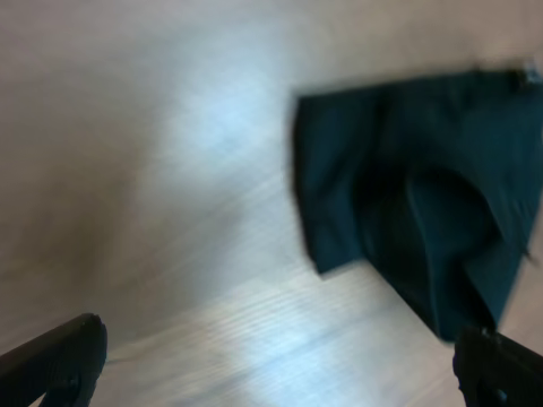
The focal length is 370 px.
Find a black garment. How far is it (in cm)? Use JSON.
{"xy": [420, 148], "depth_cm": 28.7}
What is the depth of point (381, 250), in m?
0.307
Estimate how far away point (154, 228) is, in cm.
29.2
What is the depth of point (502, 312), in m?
0.294
